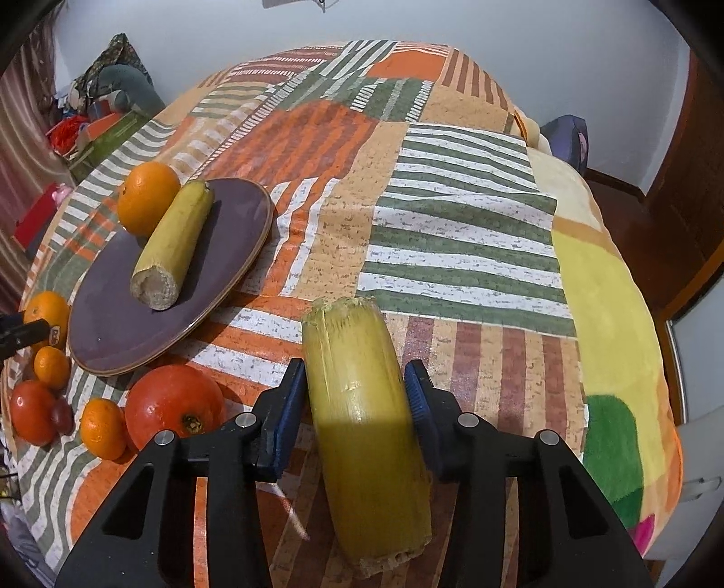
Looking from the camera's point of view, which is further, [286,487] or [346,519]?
[286,487]

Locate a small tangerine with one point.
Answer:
[103, 428]

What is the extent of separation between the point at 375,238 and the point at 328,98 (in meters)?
0.253

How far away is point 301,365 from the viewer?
0.367 ft

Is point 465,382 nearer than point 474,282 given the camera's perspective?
Yes

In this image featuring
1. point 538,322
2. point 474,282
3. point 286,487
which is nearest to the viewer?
point 286,487

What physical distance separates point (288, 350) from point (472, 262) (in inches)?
4.50

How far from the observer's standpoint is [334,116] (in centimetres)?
29.0

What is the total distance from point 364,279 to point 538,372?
104 millimetres

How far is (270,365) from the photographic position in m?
0.125

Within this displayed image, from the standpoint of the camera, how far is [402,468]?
0.081 m

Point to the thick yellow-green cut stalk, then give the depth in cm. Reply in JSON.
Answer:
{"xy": [364, 434], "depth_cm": 8.7}

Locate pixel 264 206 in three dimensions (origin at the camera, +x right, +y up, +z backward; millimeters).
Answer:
(-60, 62, -173)

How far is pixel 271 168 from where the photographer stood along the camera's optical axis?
0.225 metres

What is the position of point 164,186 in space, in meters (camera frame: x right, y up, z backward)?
(-0.152, 0.091, -0.172)

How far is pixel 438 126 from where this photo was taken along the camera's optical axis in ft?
0.784

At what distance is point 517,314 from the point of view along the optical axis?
0.129 m

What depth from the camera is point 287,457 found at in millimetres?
73

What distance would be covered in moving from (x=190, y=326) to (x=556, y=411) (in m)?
0.179

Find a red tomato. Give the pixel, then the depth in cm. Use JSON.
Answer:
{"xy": [174, 407], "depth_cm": 8.4}
